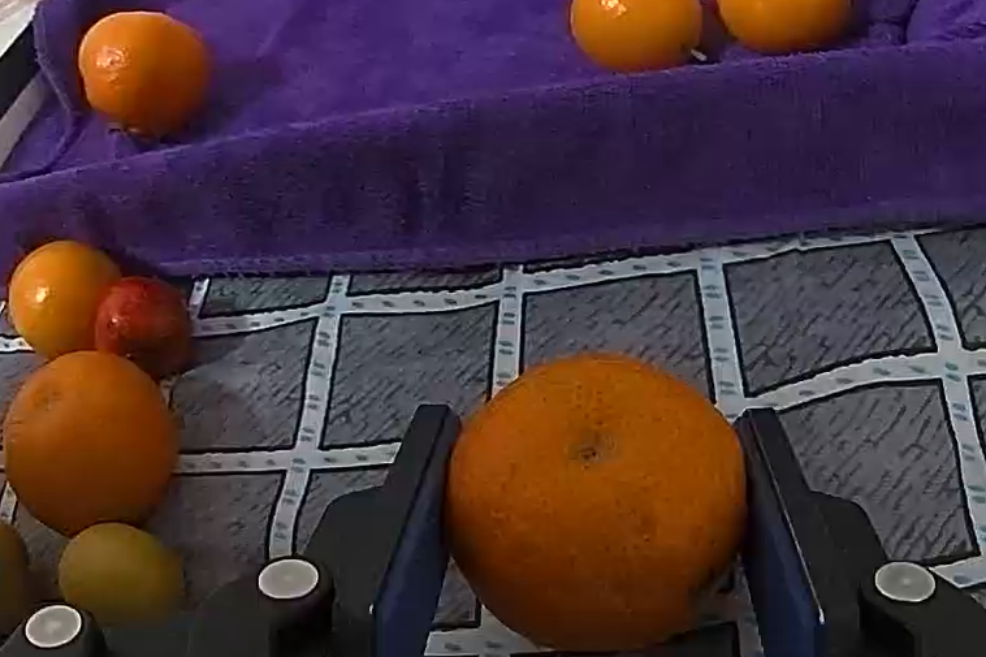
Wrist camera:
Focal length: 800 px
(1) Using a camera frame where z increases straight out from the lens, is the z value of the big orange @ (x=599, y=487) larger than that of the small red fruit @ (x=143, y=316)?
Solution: no
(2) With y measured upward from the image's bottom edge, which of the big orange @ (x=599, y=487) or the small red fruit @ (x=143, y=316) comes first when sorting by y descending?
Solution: the small red fruit
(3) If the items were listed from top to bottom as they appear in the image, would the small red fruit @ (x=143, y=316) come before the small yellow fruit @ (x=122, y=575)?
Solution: yes
